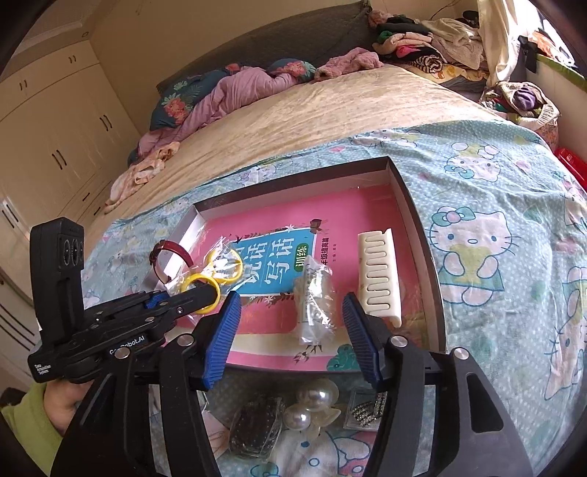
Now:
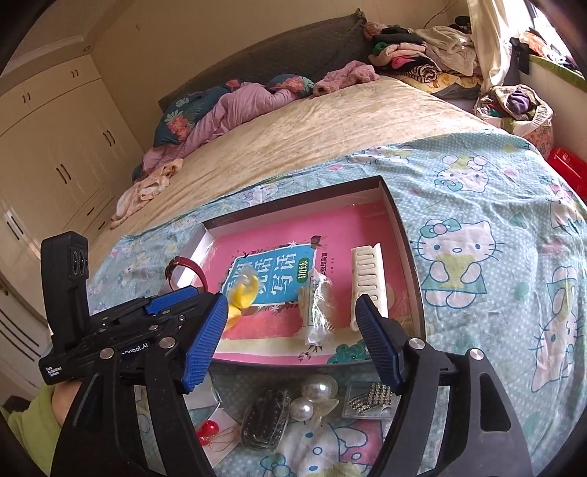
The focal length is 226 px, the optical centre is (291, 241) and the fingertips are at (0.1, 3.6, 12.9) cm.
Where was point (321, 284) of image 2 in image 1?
[318, 274]
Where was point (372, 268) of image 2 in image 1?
[383, 256]
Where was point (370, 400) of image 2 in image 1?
[376, 410]
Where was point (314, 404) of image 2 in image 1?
[312, 413]
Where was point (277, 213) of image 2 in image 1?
[273, 194]
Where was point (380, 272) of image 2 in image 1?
[392, 262]
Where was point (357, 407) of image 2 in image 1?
[361, 418]
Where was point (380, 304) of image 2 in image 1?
[392, 299]
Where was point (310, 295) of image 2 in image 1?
[305, 287]
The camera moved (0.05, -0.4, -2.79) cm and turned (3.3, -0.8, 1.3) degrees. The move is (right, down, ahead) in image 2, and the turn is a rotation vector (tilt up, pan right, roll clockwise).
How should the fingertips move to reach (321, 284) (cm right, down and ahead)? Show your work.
In image 1: (318, 274)
Lens distortion: small
With the camera's turn undone = (318, 274) rotated by (-3.3, 0.8, -1.3) degrees = (322, 287)
Shift in y = 287 - 284 = 3 px, too small to triangulate
Depth by eye ≈ 19.8 cm
Right of the camera = (x - centre x) · depth / focal length = (321 - 291) · 19.8 / 226 = 2.6 cm
Down from the camera = (y - centre y) · depth / focal length = (284 - 241) · 19.8 / 226 = 3.8 cm
From the fingertips = (right, down, depth) - fingertips = (2.6, 3.8, 19.8) - (0.1, 3.6, 12.9) = (2.5, 0.2, 6.9) cm
Would the fingertips close on that exact spot? no
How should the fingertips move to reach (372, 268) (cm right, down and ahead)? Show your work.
In image 1: (383, 256)
Lens distortion: small
With the camera's turn undone = (383, 256) rotated by (-3.3, 0.8, -1.3) degrees = (388, 267)
Shift in x = 388 - 372 = 16 px
Pixels from centre = 388 - 291 = 97 px
Depth = (focal length · move right - pixels from centre · move ahead) / shift = (226 · 0.05 - 97 · (-2.79)) / 16 = (11.3 - (-270.63)) / 16 = 281.93 / 16 = 17.6 cm
Right of the camera ≈ 6.6 cm
Down from the camera ≈ 2.2 cm
From the fingertips = (right, down, depth) - fingertips = (6.6, 2.2, 17.6) - (0.1, 3.6, 12.9) = (6.5, -1.4, 4.7) cm
Would the fingertips close on that exact spot? no
